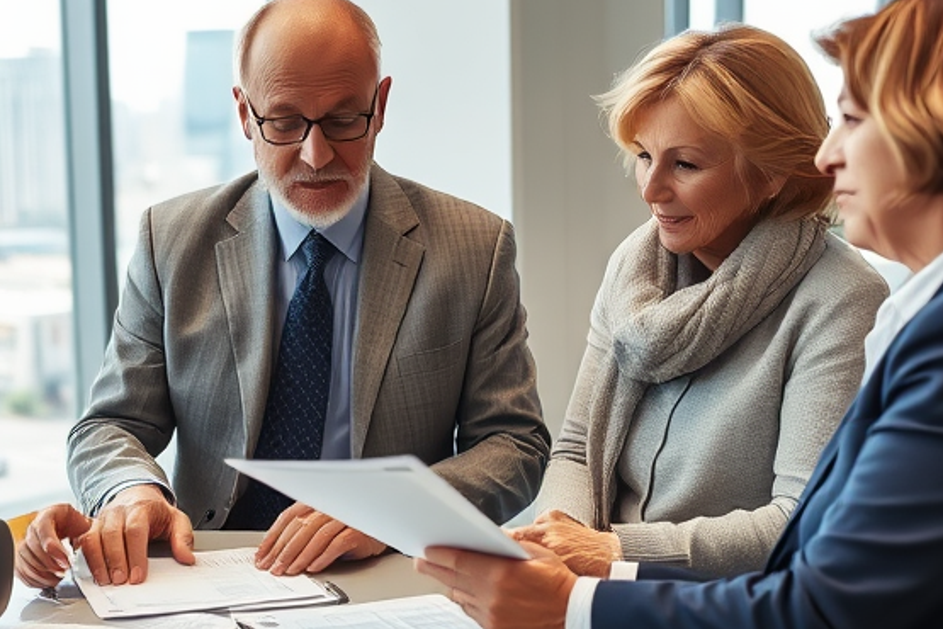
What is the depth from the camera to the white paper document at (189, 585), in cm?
177.1
